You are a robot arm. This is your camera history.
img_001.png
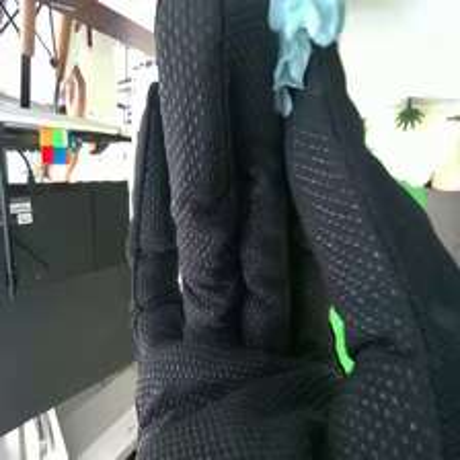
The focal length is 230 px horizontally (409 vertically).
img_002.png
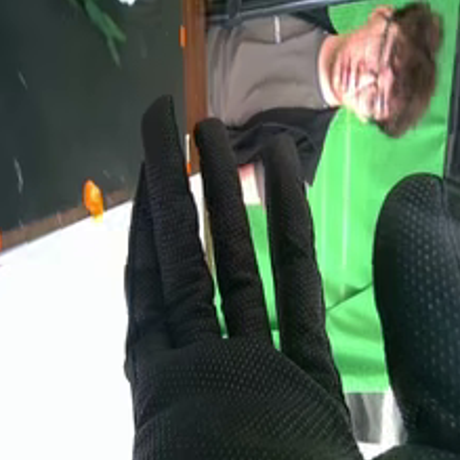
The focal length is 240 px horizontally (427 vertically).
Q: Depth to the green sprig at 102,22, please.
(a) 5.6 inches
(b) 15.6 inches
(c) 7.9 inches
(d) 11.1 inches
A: c
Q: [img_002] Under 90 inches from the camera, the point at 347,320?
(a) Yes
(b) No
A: a
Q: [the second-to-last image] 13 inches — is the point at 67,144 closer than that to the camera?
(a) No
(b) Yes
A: a
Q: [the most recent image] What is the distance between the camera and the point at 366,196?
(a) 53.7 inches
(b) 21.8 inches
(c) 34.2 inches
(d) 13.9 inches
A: a
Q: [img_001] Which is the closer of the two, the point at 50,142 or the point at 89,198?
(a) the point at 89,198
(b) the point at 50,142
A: b
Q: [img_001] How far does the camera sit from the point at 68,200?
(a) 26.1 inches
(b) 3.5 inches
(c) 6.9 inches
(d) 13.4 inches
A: a
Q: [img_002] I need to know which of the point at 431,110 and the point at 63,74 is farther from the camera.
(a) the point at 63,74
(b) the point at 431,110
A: b
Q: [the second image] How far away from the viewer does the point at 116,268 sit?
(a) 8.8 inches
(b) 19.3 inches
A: a
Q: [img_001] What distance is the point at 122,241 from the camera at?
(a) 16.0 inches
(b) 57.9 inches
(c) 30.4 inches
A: c
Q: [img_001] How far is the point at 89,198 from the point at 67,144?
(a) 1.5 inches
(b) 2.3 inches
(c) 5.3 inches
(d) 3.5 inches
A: c
